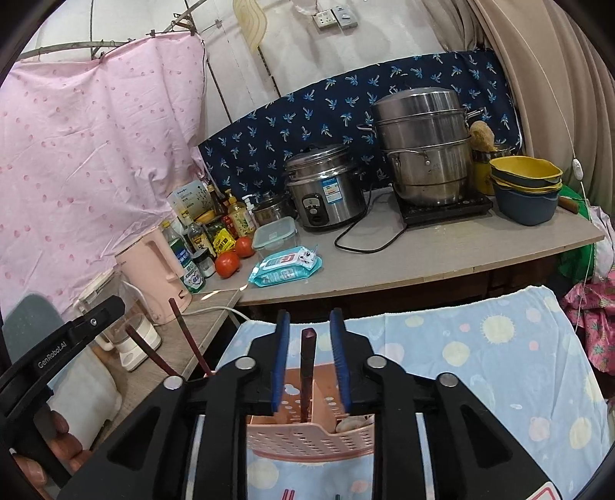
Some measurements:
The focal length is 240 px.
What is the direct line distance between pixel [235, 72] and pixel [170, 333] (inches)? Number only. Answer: 45.7
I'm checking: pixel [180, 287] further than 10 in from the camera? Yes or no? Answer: yes
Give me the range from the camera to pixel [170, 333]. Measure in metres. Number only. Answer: 0.521
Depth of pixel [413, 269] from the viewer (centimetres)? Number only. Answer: 47.7
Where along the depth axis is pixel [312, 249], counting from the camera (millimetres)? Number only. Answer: 710
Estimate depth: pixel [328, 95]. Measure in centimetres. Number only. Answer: 77.4
